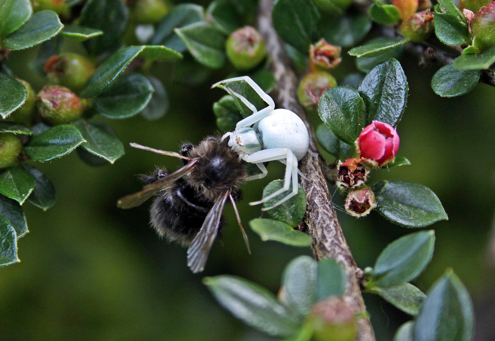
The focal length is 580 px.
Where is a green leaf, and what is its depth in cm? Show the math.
Location: (119, 66)
Edges: (81, 91), (164, 46)
Size in the image = sqrt((164 - 81)^2 + (91 - 46)^2) = 94 px
Physical size ≈ 1.1 cm
Distance from the camera = focal length * physical size / size in the image = 580 * 1.1 / 94 = 6.8 cm
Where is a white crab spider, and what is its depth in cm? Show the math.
Location: (269, 140)
Edges: (241, 76), (293, 195)
Size in the image = sqrt((293 - 241)^2 + (195 - 76)^2) = 130 px
Physical size ≈ 1.4 cm
Distance from the camera = focal length * physical size / size in the image = 580 * 1.4 / 130 = 6.2 cm
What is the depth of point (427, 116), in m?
0.09
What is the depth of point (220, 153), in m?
0.06
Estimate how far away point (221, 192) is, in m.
0.06
